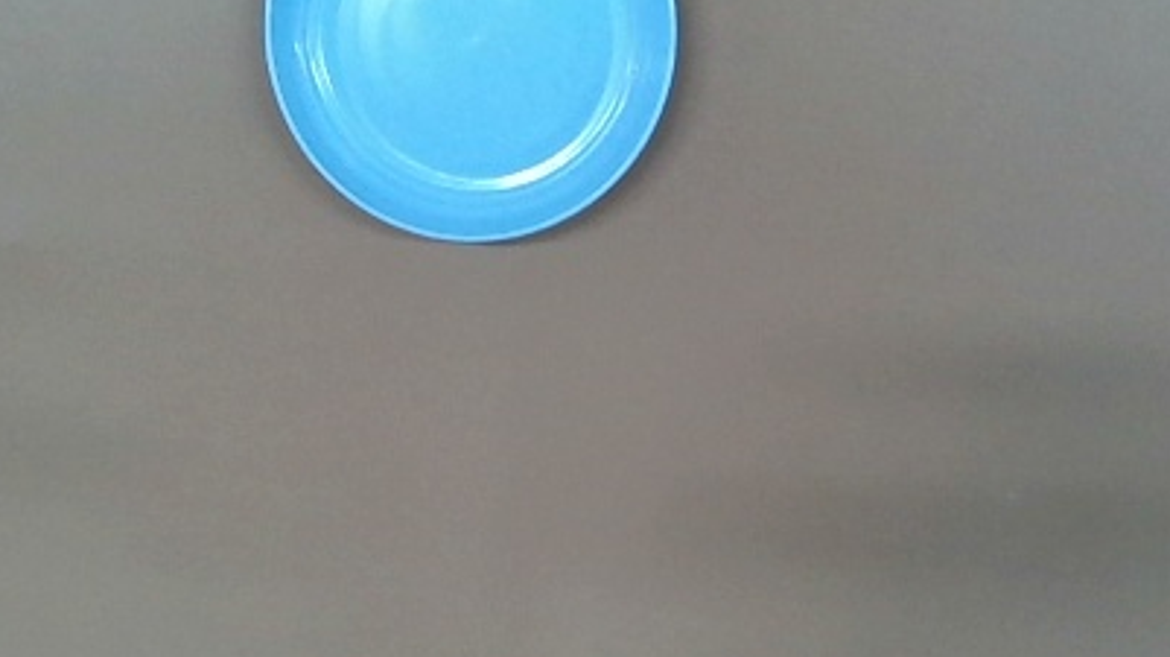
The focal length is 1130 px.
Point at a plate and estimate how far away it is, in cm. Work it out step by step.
Pixel: (471, 1)
Edges: (266, 29), (675, 29)
Apparent size = 675 − 266 = 409 px
Real size ≈ 19.7 cm
Depth = focal length × real size / apparent size = 1130 × 19.7 / 409 = 54.4 cm
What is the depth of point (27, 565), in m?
0.646
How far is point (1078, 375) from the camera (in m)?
0.584
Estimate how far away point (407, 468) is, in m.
0.618
